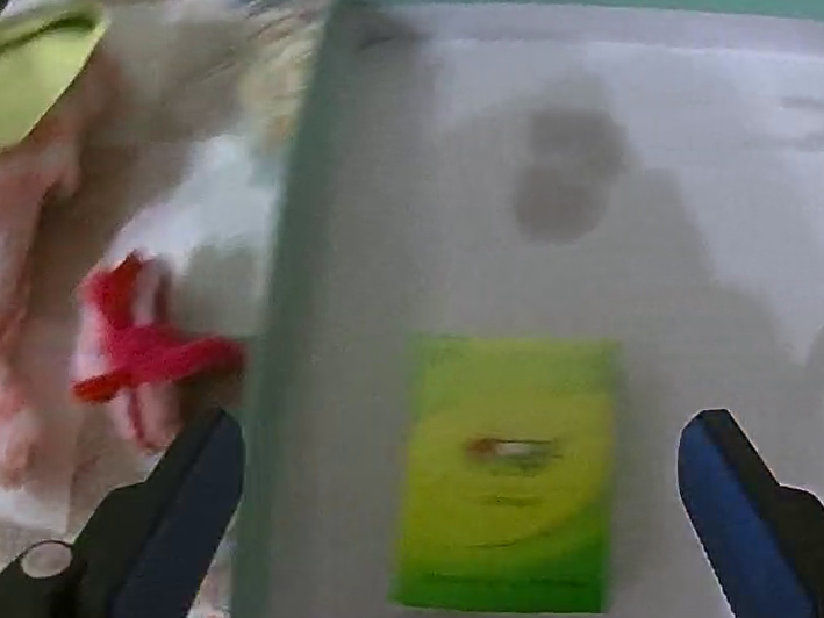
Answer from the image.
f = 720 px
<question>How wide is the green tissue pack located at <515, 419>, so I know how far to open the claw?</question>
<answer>about 4.5 centimeters</answer>
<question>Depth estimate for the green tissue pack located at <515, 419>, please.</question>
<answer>about 15.3 centimeters</answer>
